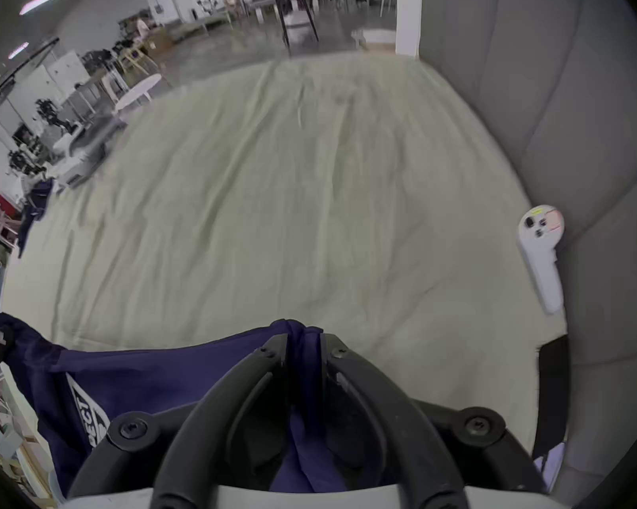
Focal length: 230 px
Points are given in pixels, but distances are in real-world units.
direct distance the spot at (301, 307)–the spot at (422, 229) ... 16 centimeters.
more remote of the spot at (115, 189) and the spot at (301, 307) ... The spot at (115, 189).
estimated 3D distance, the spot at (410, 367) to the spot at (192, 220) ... 31 centimeters.
